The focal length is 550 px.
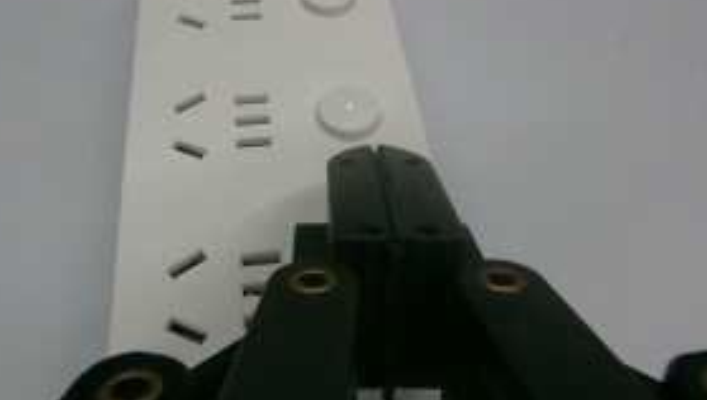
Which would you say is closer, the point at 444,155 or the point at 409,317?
the point at 409,317

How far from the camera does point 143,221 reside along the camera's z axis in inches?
4.32

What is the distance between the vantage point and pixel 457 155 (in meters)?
0.167

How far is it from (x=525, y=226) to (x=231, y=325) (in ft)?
0.296

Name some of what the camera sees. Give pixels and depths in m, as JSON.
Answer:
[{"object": "round button", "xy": [348, 112], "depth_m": 0.126}]

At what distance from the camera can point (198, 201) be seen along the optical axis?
11.3 centimetres

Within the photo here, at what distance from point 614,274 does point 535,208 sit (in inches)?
1.05

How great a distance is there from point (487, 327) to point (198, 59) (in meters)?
0.101

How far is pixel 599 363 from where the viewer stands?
0.061 metres

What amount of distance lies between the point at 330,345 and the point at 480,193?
0.347 feet

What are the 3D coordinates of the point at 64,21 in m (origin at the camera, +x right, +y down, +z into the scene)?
(-0.100, -0.062, 0.188)

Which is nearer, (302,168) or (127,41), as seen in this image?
(302,168)

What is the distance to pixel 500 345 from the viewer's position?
0.064 m

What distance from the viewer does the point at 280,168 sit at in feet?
0.388

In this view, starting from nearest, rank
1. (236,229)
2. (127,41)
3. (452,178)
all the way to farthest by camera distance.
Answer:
(236,229), (452,178), (127,41)

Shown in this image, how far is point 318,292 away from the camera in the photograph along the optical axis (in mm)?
72

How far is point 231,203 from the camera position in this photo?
113mm

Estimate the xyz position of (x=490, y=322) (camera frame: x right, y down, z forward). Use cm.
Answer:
(1.7, 1.5, 6.8)
